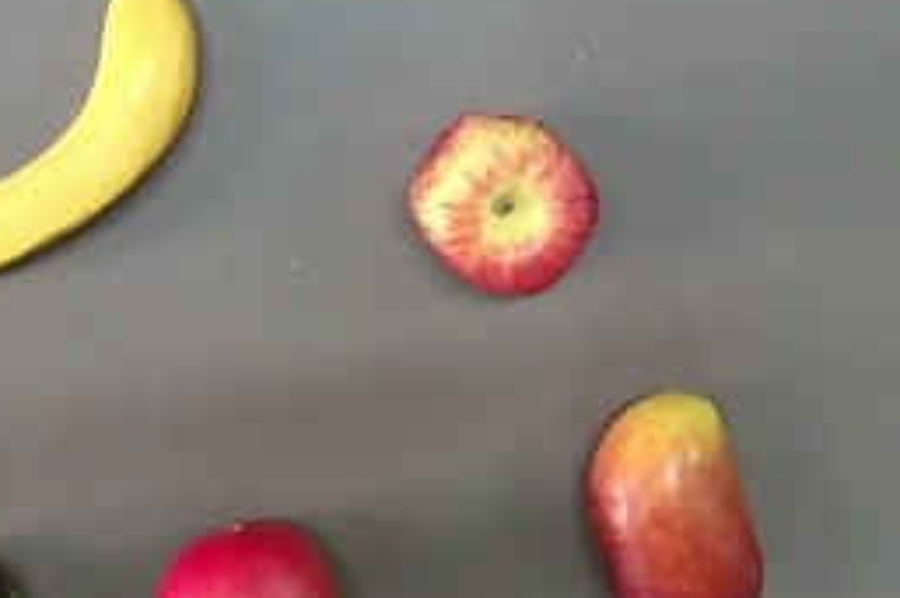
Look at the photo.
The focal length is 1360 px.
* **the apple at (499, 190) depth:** 50.5 cm.
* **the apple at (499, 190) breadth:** 7.0 cm.
